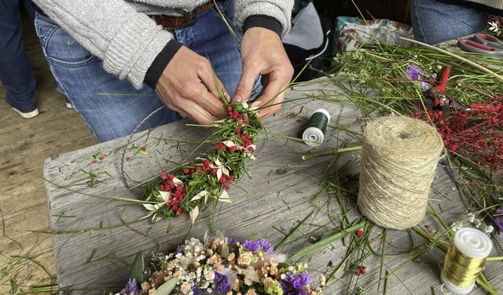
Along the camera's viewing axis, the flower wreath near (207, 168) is 77 cm out.
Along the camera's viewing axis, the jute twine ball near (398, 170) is 68 cm out.
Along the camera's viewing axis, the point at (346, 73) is 99 cm out.
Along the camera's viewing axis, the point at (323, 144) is 87 cm out.
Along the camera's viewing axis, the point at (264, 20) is 89 cm out.
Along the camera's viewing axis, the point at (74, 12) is 82 cm out.
